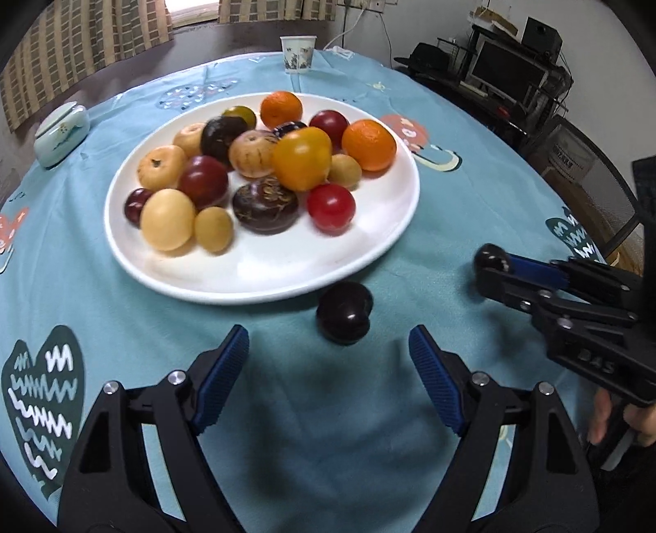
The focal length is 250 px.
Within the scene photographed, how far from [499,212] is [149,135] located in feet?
1.187

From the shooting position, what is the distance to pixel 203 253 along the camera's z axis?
15.0 cm

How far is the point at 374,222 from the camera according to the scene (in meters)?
0.173

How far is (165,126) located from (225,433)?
27.1 cm

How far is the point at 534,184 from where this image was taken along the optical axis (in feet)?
0.833

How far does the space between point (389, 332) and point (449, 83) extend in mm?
1153

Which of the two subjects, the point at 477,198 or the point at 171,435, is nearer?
the point at 171,435

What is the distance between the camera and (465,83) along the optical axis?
80.2 centimetres

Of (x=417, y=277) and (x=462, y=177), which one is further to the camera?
(x=462, y=177)

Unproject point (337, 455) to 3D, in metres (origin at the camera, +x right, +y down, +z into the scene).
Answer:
(0.005, 0.097, 0.098)

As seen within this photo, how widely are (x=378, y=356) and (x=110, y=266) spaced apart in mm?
198

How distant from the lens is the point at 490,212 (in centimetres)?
21.0

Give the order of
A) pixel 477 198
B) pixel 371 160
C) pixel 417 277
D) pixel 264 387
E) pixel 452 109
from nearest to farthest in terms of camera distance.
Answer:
pixel 264 387, pixel 417 277, pixel 371 160, pixel 477 198, pixel 452 109

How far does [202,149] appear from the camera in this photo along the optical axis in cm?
16.9

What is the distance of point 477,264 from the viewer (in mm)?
137

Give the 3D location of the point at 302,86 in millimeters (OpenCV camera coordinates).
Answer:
(-41, -286, 342)

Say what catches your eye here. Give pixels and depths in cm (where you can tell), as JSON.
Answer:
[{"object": "lidded ceramic jar", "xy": [62, 133]}, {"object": "teal cloth", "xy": [308, 431], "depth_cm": 10.4}, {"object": "paper cup", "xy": [298, 53], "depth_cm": 36.1}, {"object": "plum", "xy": [490, 256], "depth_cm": 13.3}, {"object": "white plate", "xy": [369, 254], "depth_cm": 12.7}, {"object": "monitor", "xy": [509, 74]}]

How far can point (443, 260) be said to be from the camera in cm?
17.3
